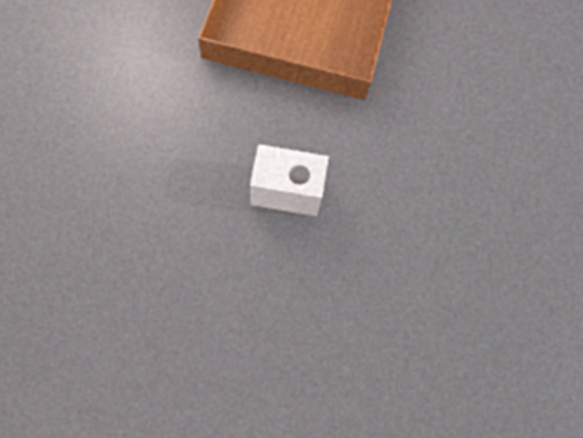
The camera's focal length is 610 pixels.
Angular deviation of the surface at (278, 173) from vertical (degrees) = 89°
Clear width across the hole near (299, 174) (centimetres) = 2 cm
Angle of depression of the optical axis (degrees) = 70°
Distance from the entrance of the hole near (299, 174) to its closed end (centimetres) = 4 cm
